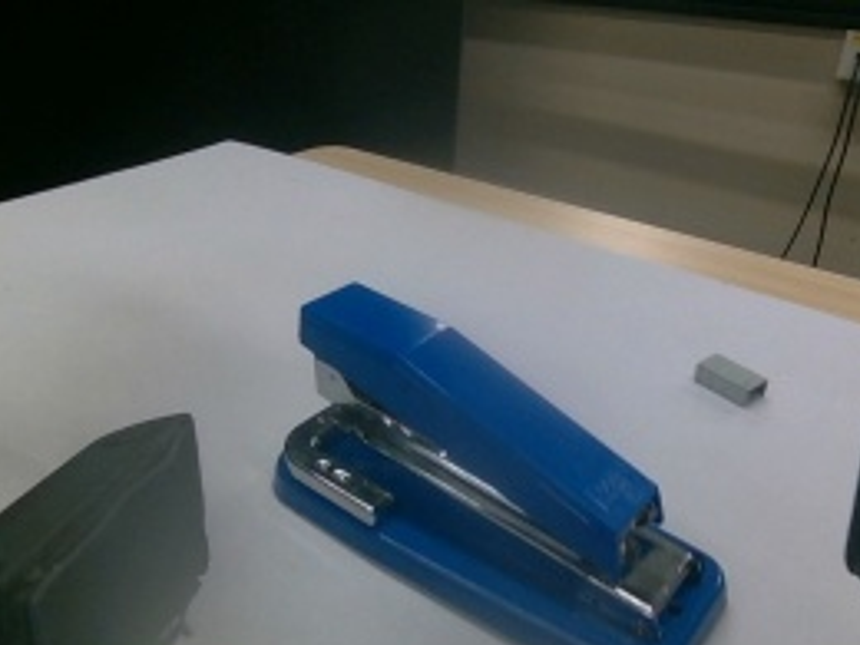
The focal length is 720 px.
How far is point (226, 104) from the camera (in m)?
0.892
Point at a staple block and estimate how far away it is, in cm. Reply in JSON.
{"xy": [729, 382], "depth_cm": 26.8}
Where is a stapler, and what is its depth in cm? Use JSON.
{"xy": [491, 481], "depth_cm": 18.3}
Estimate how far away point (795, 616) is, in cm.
18.8
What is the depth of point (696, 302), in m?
0.332
